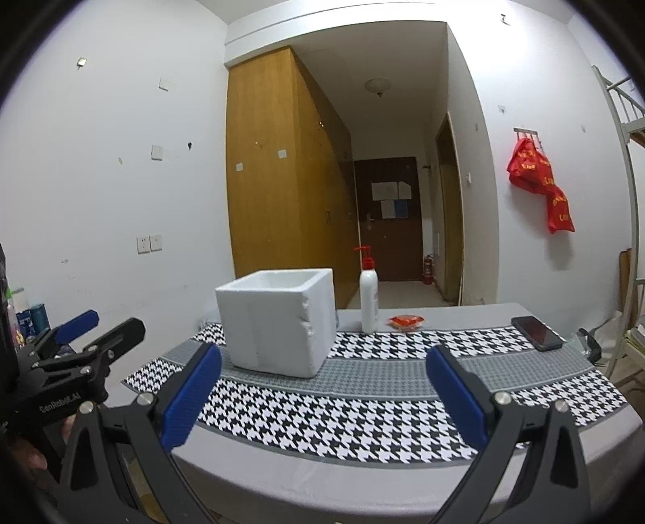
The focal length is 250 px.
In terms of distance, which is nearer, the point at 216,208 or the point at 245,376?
the point at 245,376

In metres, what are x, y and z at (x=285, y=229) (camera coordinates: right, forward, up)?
(-0.256, 1.662, 0.310)

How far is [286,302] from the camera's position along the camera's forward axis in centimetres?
37.6

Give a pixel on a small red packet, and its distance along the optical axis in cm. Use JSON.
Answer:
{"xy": [405, 321], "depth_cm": 54.5}

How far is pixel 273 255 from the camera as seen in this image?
1730mm

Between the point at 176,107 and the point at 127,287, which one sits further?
the point at 176,107

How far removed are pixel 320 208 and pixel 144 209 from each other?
4.588ft

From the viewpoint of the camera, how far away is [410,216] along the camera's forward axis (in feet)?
12.161

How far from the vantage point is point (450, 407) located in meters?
0.078

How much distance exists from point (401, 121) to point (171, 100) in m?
3.299

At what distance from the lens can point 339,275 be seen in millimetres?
2647

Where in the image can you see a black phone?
[536, 333]

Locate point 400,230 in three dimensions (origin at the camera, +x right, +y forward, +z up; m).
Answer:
(1.251, 3.797, 0.703)

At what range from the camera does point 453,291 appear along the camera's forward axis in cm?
270.9

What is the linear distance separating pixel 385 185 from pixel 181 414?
160.52 inches

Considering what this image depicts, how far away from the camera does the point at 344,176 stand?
3055 mm

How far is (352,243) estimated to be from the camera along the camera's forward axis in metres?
3.464

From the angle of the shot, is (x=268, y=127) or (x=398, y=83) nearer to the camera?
(x=268, y=127)

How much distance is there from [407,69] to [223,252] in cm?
244.1
